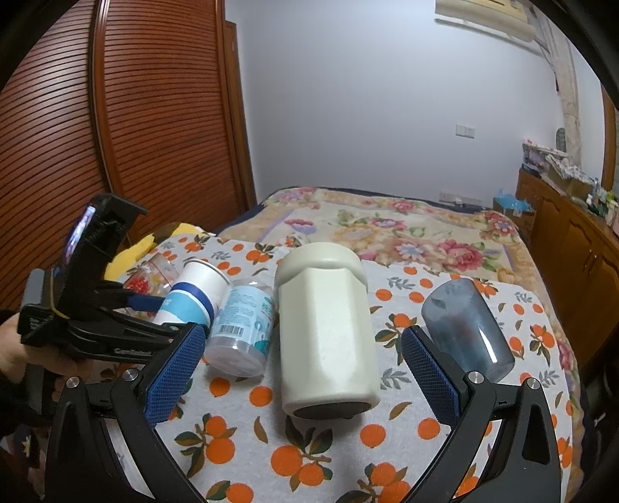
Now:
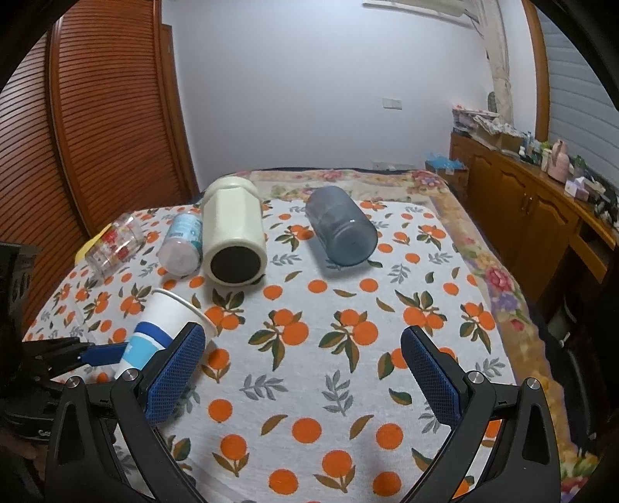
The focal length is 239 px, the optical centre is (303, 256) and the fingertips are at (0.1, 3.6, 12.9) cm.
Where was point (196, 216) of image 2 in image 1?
[264, 289]
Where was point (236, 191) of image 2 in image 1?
[336, 276]
